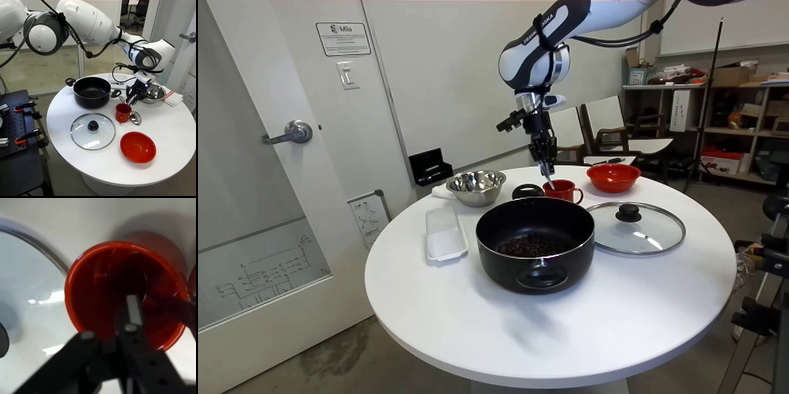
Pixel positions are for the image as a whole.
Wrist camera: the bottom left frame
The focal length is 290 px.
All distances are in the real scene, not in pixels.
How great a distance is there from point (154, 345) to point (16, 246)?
7.52 inches

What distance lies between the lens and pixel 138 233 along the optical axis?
259 millimetres

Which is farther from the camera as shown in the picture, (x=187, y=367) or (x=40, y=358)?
(x=40, y=358)

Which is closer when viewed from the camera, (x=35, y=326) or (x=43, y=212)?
(x=43, y=212)

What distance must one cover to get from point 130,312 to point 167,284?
4.68 inches

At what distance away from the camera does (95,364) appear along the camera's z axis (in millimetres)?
113

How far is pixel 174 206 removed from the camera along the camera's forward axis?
24.8 centimetres

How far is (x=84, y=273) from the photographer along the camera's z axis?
0.226 meters

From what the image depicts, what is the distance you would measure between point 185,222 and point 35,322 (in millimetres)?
207

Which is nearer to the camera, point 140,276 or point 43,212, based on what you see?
point 140,276

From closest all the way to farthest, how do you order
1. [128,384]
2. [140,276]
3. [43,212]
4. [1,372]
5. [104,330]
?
[128,384]
[104,330]
[140,276]
[43,212]
[1,372]

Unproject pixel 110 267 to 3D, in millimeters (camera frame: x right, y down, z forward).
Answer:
(12, -26, 261)

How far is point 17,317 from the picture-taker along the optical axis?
0.358m

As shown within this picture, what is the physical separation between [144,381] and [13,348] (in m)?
0.317

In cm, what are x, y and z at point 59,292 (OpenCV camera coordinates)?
(-4.2, -0.4, 32.3)

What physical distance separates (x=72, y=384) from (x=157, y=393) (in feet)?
0.094

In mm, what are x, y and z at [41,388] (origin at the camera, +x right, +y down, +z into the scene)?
(-18, 29, 93)

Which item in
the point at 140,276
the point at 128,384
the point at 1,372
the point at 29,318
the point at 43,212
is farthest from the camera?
the point at 1,372

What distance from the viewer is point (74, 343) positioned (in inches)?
4.60

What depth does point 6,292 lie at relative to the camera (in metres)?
0.351

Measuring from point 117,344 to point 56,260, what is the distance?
201 millimetres

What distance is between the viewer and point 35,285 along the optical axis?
0.331 meters

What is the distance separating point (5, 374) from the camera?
0.404 metres
